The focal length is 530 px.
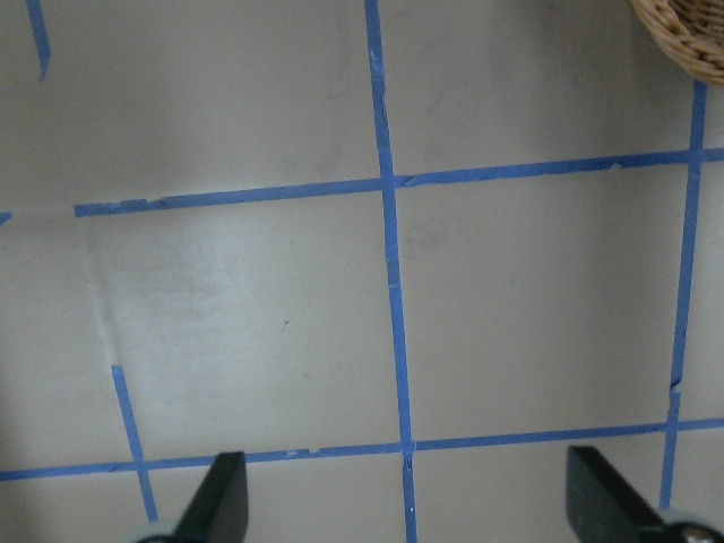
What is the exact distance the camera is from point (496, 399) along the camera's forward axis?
1.516ft

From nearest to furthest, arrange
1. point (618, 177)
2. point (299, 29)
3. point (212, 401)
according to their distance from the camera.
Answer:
point (299, 29), point (618, 177), point (212, 401)

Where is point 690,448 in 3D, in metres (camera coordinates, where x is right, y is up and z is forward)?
(0.297, -0.161, 0.476)

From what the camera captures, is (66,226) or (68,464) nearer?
(66,226)

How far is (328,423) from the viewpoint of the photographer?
1.541ft

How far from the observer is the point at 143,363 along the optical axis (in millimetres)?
454

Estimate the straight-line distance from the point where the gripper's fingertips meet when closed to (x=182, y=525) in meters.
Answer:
0.070

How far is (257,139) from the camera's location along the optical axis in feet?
1.310

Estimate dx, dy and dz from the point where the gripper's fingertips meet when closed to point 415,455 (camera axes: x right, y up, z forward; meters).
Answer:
(0.035, -0.110, 0.319)

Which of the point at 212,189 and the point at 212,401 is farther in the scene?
the point at 212,401

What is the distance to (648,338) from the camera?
0.445 metres

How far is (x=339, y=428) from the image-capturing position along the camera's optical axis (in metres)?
0.471

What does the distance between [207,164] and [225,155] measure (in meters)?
0.016

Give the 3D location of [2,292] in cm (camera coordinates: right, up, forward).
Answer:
(-30.1, -1.7, 43.7)

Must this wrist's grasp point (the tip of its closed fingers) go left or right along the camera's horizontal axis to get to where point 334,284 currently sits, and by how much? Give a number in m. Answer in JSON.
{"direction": "left", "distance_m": 0.036}

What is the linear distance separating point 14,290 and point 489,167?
1.312 ft

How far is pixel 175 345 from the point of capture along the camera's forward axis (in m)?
0.449

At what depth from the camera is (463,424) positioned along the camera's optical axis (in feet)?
1.540

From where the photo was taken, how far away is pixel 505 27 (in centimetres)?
37.6

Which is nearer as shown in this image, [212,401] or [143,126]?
[143,126]

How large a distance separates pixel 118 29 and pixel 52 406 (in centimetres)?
32.4

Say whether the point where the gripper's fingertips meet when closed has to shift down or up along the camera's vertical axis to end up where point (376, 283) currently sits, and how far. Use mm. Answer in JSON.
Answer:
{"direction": "up", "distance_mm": 48}

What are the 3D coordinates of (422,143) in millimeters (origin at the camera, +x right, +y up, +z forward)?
(44, 97, 399)

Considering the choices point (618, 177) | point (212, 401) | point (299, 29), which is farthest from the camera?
point (212, 401)

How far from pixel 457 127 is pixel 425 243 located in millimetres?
92

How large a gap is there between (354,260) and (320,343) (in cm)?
7.9

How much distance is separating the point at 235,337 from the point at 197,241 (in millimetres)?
87
